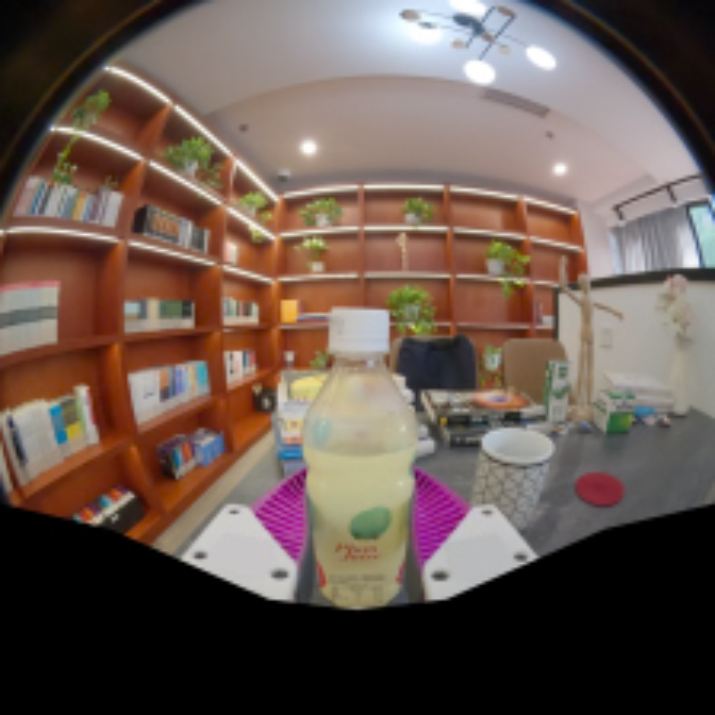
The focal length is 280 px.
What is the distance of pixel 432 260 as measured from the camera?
241.8 centimetres

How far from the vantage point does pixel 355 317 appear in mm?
105

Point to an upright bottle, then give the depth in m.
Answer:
(359,448), 0.097 m

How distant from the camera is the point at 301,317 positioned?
2623mm

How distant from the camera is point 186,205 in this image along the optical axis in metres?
1.378

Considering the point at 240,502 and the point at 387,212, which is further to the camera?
the point at 387,212

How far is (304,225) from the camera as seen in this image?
8.196 feet

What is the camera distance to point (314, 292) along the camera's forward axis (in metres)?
2.617

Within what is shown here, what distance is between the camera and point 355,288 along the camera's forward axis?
101.18 inches

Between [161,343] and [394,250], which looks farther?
[394,250]

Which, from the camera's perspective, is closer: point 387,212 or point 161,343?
point 161,343

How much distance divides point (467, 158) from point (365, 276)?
1.464 meters

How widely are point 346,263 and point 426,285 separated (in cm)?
77.3

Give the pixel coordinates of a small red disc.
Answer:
(601,489)

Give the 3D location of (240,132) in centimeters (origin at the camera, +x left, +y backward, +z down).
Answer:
(90.2, -143.3, -170.4)

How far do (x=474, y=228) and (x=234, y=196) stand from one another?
215.0 cm

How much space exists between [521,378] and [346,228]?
6.356 feet

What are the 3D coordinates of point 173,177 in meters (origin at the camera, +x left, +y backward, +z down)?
(1.002, -0.994, -0.966)

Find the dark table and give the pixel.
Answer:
[624, 464]

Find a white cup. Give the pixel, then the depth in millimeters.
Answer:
(515, 477), 197 millimeters

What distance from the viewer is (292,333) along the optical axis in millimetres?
2704
